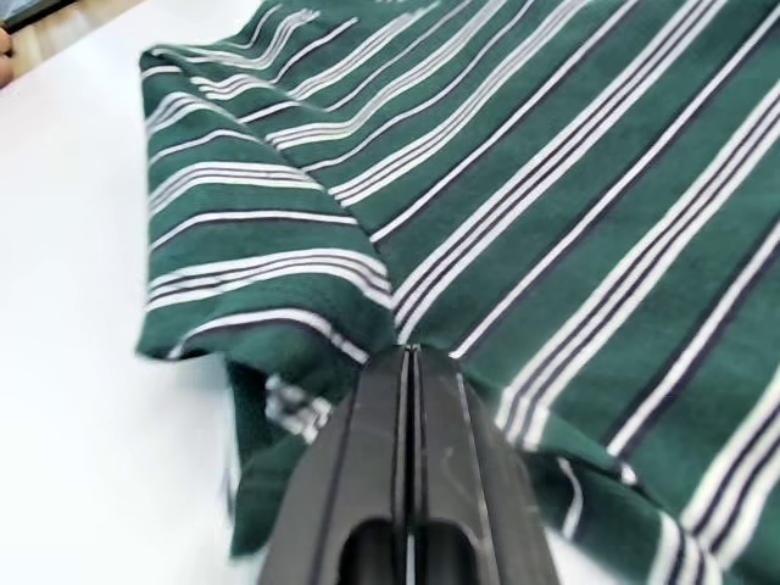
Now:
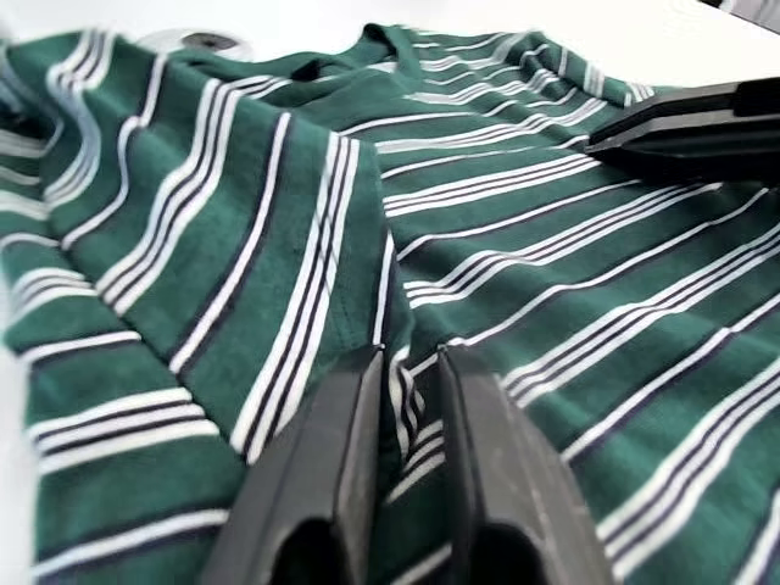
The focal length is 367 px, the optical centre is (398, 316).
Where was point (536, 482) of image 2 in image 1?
on the gripper
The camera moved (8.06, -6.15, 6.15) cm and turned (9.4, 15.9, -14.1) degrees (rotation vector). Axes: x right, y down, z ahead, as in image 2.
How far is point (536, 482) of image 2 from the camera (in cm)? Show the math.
Same point in image 1: it moves with the camera, so can't triangulate
Depth by eye ≈ 5.9 cm
